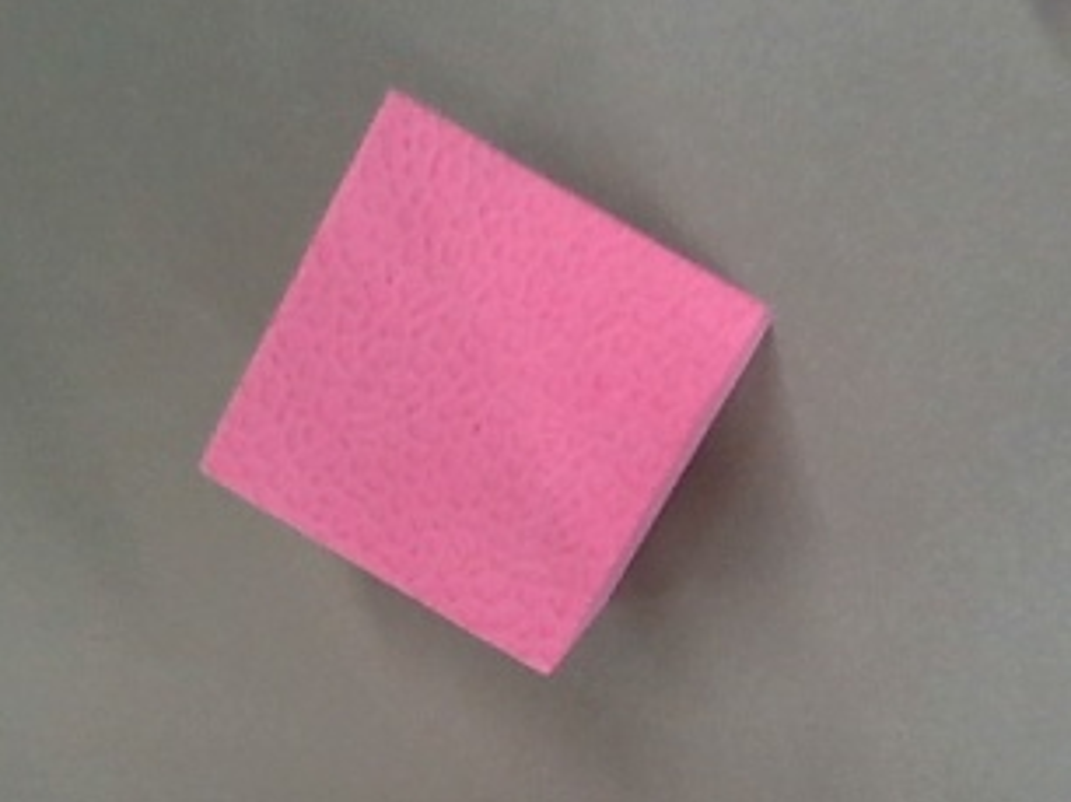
Operator: How wide is the pink block at [488, 376] where the fingers would close on it in cm? Digits only.
Robot: 5.9
Operator: Find the distance between the pink block at [488, 376] and the camera. Answer in cm. Digits only.
Robot: 18.5
